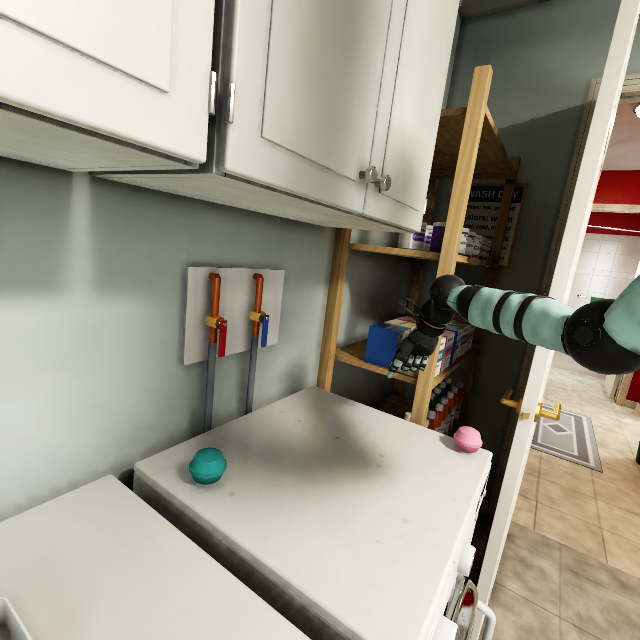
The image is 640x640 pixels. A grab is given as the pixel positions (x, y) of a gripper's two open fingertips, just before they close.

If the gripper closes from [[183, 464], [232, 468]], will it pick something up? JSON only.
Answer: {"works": true}

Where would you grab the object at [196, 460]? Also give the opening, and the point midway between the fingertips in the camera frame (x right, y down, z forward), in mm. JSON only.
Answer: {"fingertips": [[187, 478], [230, 461]], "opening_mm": 85, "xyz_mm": [-197, 268, 645]}

